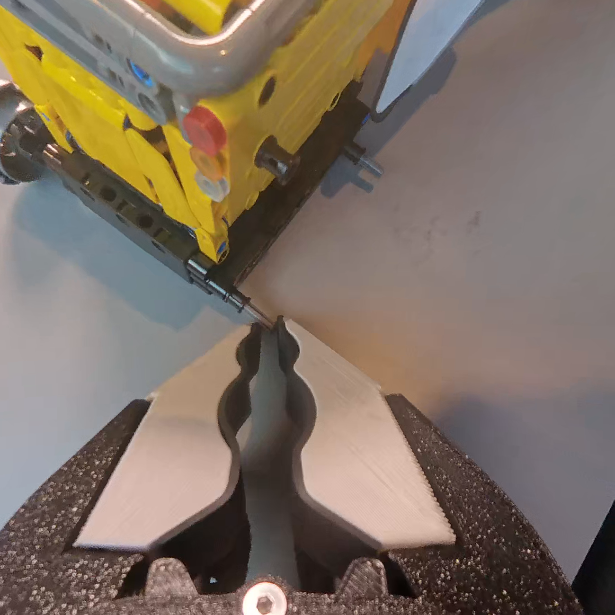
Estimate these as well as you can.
which is nearer, the point at [48, 491] or the point at [282, 162]
=> the point at [48, 491]
Straight-line distance, the point at [37, 58] to the point at [282, 162]?
=> 6.9 centimetres
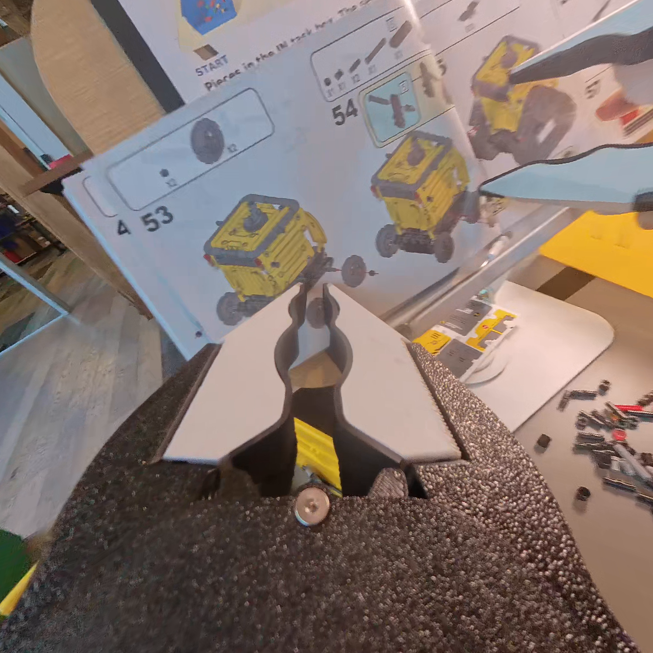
which is nearer, the point at [28, 380] or the point at [279, 195]
=> the point at [279, 195]
Straight-line distance, the point at [34, 447] to the point at [147, 354]?
=> 76.2 centimetres
